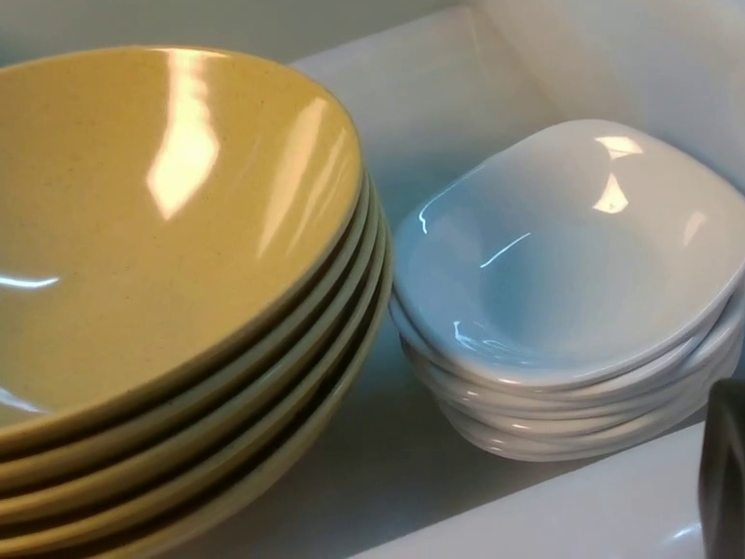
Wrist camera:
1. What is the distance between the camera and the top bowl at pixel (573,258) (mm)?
Depth: 346 mm.
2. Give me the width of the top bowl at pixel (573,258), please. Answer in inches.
Looks like 4.9 in.
